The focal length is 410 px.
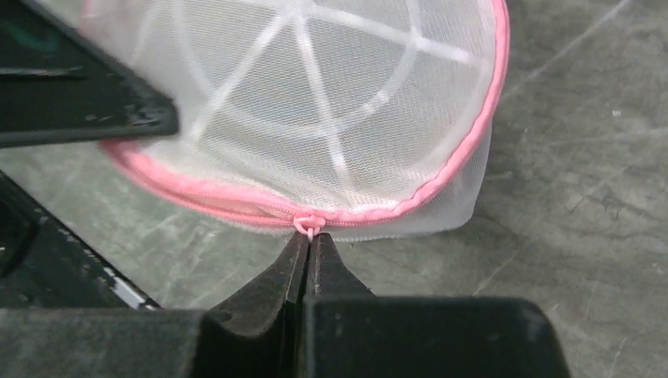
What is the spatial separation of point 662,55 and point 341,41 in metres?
0.209

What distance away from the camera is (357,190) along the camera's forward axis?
14.5 cm

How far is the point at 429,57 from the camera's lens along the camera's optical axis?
140mm

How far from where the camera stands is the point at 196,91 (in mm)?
152

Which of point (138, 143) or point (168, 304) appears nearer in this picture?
point (138, 143)

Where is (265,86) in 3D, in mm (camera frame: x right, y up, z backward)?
(-24, 36, -145)

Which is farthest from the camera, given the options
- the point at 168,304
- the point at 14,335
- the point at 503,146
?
the point at 168,304

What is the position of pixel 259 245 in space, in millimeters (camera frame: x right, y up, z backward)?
(-52, -39, -281)

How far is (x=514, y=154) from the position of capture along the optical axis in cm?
24.4

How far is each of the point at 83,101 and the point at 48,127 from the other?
0.048 feet

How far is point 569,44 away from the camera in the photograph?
25.1 cm

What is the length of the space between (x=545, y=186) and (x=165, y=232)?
0.263 meters

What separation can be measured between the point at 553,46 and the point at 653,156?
0.086m

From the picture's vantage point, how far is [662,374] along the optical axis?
7.79 inches

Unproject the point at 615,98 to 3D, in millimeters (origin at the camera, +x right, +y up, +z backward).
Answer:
(163, 52, -235)

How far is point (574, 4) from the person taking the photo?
0.256 metres

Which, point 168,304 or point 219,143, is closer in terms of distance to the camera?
point 219,143

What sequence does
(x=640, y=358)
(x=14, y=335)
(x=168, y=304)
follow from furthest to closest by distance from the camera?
(x=168, y=304) > (x=640, y=358) > (x=14, y=335)

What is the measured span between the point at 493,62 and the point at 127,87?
134 millimetres

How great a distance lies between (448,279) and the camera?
0.238 metres

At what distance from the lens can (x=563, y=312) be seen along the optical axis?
217 millimetres

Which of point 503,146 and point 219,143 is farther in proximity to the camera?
point 503,146

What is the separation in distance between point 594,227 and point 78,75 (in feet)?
0.835
